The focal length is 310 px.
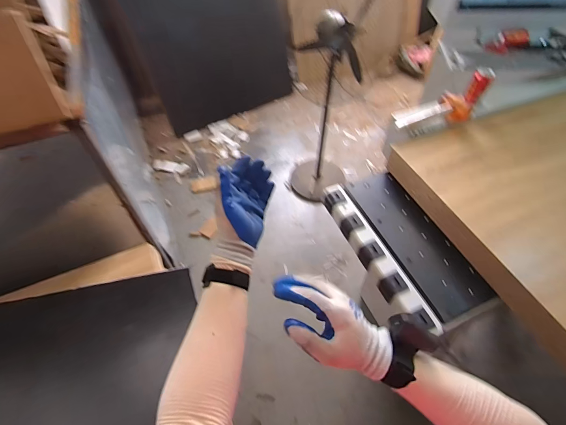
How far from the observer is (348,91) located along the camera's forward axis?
1.735 meters

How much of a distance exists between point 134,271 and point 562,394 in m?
1.818

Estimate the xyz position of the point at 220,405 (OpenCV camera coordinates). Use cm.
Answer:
(-7.8, 24.6, 40.7)

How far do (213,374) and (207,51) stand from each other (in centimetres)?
264.2

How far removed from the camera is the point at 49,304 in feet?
3.774

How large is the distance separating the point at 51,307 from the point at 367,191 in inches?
45.99

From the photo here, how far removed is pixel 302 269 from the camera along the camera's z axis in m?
1.924

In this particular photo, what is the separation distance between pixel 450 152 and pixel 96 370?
1404mm

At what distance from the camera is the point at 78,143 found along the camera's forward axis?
1.060 m

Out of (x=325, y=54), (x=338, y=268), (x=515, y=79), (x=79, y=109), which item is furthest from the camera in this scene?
(x=338, y=268)

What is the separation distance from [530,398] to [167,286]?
5.464 feet

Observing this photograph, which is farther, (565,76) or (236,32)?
(236,32)

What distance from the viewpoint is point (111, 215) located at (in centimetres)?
129.6

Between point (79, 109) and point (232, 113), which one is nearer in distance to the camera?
point (79, 109)

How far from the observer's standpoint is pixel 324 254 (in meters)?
1.977

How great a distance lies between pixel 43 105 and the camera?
984 mm

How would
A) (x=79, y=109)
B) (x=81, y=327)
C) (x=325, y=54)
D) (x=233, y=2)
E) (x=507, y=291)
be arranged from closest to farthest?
(x=507, y=291) < (x=79, y=109) < (x=81, y=327) < (x=325, y=54) < (x=233, y=2)

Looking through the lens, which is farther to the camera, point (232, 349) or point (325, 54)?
point (325, 54)

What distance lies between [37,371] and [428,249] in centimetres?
128.6

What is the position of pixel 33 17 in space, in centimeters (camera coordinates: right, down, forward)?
(-88.5, -69.7, 117.2)

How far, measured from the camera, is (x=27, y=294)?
3.754 ft

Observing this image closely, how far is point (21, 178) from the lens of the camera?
110.4cm

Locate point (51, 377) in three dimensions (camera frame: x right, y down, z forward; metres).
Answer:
(-0.737, 0.531, 1.055)
